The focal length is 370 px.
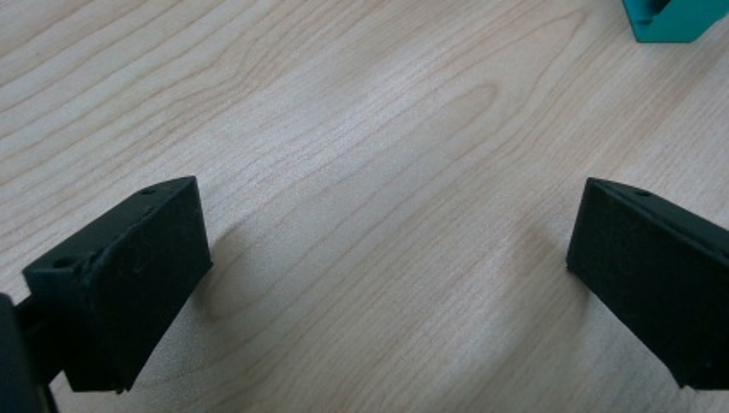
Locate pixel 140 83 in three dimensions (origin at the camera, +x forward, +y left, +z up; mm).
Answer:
(115, 70, 38)

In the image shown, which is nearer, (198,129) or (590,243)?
(590,243)

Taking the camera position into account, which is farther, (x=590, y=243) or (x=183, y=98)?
(x=183, y=98)

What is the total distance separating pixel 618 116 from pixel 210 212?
0.400 feet

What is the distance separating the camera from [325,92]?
0.375 feet

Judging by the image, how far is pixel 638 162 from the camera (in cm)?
10.6

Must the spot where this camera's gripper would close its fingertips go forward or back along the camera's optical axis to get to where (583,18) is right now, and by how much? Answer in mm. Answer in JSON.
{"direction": "forward", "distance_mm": 19}

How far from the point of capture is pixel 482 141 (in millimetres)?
108

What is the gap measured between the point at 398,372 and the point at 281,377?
27mm

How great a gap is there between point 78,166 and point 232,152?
0.043 meters

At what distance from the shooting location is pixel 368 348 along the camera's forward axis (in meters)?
0.087

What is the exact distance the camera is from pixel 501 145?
108mm

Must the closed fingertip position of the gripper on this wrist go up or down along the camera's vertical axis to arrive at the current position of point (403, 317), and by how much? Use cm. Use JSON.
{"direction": "down", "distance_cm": 3.1}

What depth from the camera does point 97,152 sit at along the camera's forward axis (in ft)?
0.347

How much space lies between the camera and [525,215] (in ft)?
0.328

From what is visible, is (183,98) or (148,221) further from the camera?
(183,98)

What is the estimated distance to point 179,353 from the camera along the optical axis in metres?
0.087

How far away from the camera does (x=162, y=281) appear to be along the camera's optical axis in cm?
6.4

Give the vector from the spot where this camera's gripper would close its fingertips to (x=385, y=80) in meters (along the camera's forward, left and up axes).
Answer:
(0.008, -0.002, 0.035)

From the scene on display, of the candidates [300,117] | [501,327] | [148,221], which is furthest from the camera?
[300,117]

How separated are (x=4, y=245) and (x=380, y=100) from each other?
0.353ft

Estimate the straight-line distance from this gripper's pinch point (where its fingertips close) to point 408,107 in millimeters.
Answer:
27

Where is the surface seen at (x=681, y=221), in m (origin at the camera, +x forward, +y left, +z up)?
(0.062, -0.053, -0.002)

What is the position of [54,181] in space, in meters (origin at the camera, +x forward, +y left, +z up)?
(0.102, 0.086, 0.007)

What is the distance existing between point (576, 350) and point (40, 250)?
0.135 meters

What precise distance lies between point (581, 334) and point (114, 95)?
0.146m

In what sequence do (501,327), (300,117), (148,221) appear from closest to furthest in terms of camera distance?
(148,221), (501,327), (300,117)
